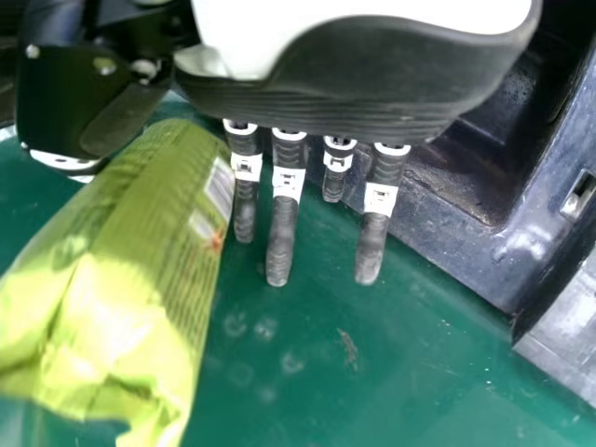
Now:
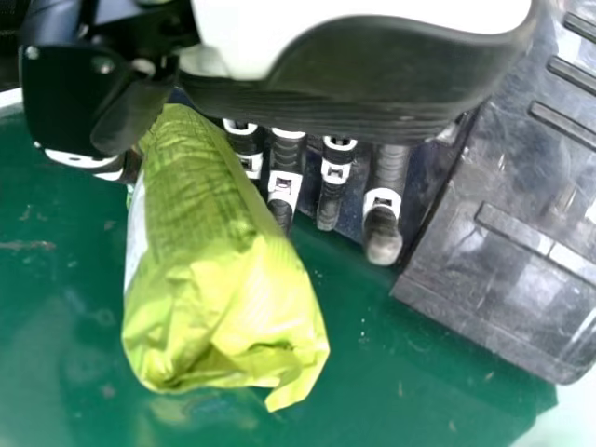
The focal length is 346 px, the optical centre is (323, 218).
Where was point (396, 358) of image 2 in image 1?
[513, 404]
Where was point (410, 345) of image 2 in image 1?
[521, 391]
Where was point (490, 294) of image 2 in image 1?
out of view
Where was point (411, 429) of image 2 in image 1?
out of view
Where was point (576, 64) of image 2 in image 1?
out of view
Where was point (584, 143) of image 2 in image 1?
out of view
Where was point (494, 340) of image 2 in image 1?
[588, 390]
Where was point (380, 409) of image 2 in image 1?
out of view
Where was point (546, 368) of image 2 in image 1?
out of view
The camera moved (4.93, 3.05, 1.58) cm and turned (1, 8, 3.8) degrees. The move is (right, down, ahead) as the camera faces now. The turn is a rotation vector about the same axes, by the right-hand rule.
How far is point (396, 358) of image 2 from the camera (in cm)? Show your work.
In image 1: (513, 404)
Lens distortion: too large to triangulate
Depth by eye ~ 14.0 cm
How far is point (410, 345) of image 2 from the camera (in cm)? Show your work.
In image 1: (521, 391)
Lens distortion: too large to triangulate
Depth by eye ~ 15.0 cm
